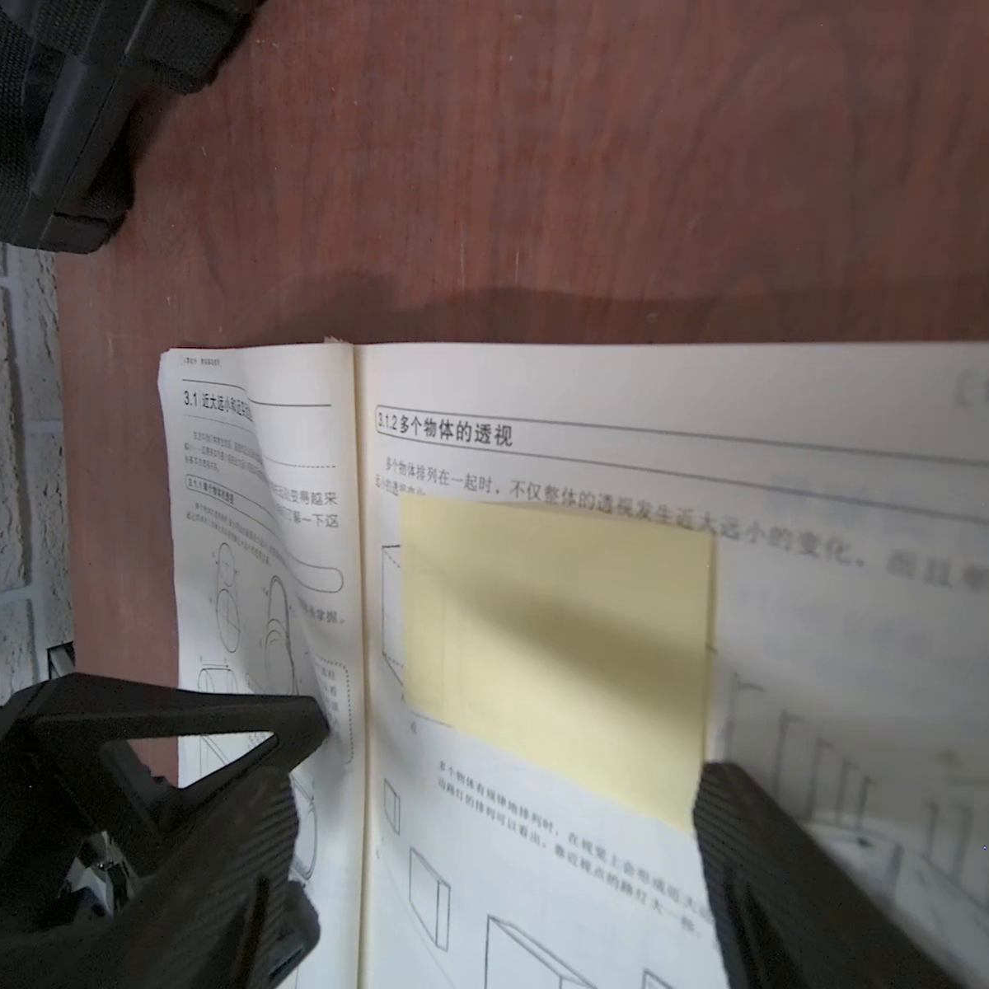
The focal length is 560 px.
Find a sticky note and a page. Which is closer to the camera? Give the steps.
Sticky note: pixel (555, 606), depth ~ 11.9 cm
Page: pixel (924, 496), depth ~ 7.7 cm
Depths: 7.7 < 11.9
Closer to the camera: page
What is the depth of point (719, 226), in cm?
10.0
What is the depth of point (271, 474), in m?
0.174
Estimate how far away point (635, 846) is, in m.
0.114
